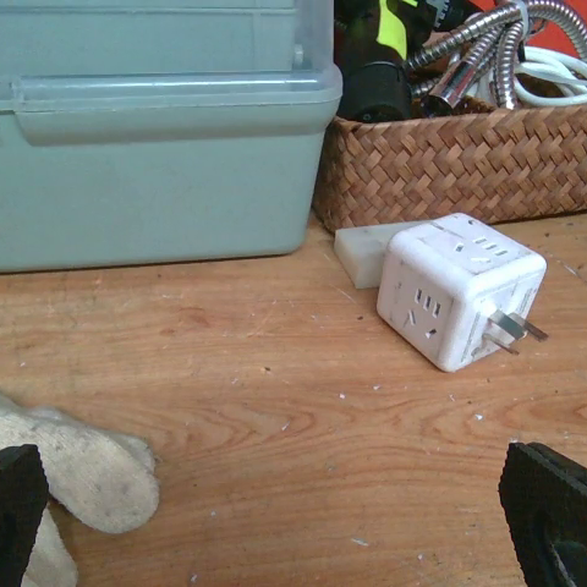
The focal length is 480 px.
From this vantage point, how far off is the white plug adapter seen at (460, 284) in cm?

21.3

If you stretched a string from the woven basket seen at (498, 165) straight to the white plug adapter seen at (460, 284), how long would it be in cm?

15.6

The white plug adapter seen at (460, 284) — how wide is it in reality in cm?

8.4

